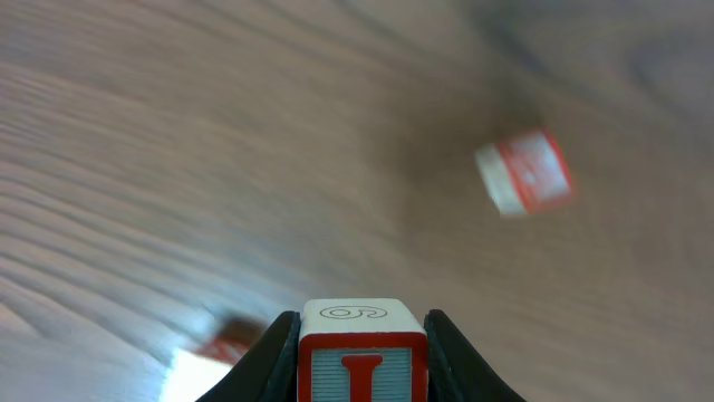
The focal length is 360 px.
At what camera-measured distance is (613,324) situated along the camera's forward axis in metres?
0.21

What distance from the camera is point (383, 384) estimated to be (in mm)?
82

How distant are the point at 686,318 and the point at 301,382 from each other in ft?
0.80

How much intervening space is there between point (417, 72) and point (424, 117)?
0.092 feet

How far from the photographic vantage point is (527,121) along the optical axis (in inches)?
8.44

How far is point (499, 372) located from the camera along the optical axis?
0.20 m

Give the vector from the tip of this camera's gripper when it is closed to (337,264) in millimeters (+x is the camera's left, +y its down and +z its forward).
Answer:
(12, 2, 111)

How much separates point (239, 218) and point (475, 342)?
0.498 feet

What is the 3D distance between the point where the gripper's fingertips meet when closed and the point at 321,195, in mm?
121

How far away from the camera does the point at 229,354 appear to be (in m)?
0.19

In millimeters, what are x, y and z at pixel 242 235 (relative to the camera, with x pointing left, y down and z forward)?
(67, 19, 206)

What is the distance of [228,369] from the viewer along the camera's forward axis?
0.17m

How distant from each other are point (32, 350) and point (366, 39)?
257 mm

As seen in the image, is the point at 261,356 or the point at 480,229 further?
the point at 480,229

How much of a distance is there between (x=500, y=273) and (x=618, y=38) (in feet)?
0.53

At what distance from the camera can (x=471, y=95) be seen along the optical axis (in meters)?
0.21

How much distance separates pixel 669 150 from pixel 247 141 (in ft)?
0.83

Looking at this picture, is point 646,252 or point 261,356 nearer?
point 261,356

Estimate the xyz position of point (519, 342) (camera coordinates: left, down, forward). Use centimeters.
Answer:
(-9.1, 8.0, 20.6)

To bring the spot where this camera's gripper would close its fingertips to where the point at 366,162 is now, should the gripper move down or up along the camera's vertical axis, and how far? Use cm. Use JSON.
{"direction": "up", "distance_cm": 5.6}

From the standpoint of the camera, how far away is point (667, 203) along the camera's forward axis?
21.3cm

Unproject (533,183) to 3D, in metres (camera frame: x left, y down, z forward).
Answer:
(-0.102, -0.011, 0.212)

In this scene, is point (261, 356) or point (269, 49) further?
point (269, 49)

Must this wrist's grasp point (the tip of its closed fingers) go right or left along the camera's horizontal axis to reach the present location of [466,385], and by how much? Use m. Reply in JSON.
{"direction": "right", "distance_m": 0.019}

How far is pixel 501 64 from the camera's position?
0.710 feet
